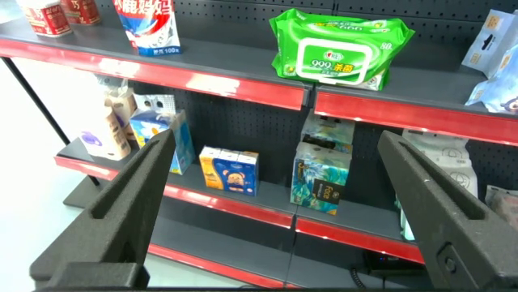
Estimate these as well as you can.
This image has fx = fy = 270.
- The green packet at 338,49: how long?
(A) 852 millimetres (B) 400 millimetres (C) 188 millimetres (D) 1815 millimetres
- (C)
